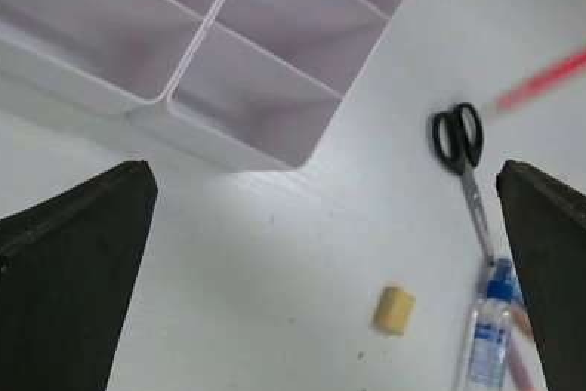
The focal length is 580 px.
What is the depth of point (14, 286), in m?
0.09
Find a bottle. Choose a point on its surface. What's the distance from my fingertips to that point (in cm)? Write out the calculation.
Where the fingertips would meet: pixel (326, 173), depth ≈ 14.9 cm
Bottle: pixel (484, 376), depth ≈ 49.3 cm
Ahead = object depth − fingertip depth = 49.3 − 14.9 = 34.4 cm
Right of the fingertips ≈ 12.2 cm
Down from the fingertips ≈ 21.2 cm
Straight-line distance = √(ahead² + right² + down²) = √(34.4² + 12.2² + 21.2²) = 42.2 cm
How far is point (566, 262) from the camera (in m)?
0.11
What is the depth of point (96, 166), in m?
0.34
